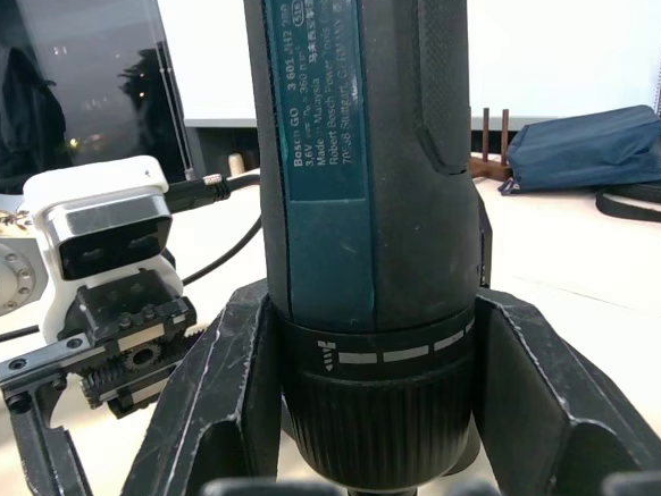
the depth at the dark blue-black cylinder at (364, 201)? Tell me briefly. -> Somewhere near 7 cm.
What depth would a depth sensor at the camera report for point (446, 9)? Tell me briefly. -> Maybe 6 cm.
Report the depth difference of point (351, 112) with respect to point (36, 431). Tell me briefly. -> Just about -9 cm.
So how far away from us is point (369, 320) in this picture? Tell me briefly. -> Roughly 7 cm from the viewpoint.
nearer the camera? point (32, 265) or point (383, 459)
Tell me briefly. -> Point (383, 459) sits closer.
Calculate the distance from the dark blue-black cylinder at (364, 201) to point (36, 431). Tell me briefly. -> The distance is about 15 cm.
